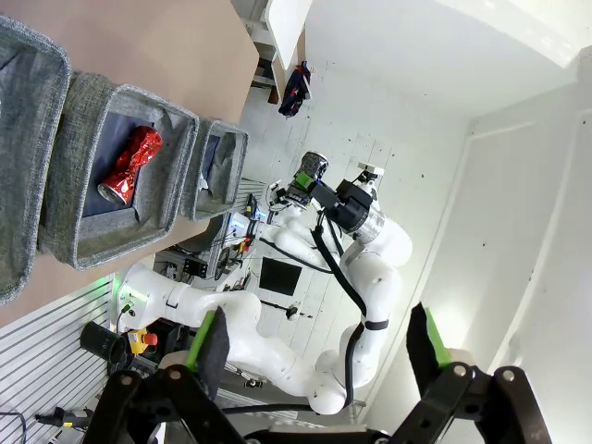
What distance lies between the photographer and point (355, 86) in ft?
11.682

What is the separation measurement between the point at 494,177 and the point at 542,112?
0.822 m

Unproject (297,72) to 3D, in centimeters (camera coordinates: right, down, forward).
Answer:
(-2.1, -126.1, 254.9)

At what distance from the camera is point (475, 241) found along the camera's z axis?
2851 mm

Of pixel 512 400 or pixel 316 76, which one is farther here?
pixel 316 76

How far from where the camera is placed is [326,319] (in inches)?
151.01

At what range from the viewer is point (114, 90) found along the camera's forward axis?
0.285 m

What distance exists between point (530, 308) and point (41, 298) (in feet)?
7.879

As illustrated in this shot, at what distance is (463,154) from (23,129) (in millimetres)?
4113

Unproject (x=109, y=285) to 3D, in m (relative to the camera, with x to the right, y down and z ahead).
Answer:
(-0.507, 0.155, 0.790)

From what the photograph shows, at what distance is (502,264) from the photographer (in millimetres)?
2288

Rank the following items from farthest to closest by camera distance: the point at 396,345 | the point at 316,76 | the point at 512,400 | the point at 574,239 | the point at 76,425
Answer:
the point at 396,345 > the point at 316,76 > the point at 574,239 > the point at 76,425 > the point at 512,400

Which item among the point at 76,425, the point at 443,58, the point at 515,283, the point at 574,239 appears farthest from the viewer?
the point at 443,58

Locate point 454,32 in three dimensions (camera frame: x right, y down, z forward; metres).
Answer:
(1.117, -1.405, 1.966)

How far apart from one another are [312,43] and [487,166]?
2.153m

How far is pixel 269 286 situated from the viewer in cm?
305.7

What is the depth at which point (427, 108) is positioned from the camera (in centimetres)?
355.8

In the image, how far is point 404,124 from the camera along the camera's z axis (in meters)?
3.605

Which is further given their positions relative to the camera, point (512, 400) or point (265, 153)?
point (265, 153)

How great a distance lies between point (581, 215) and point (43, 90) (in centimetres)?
234.4

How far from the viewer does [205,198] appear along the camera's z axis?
2.953 ft

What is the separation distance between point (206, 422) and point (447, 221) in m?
3.992

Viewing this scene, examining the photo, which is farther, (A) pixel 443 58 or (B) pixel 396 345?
(B) pixel 396 345
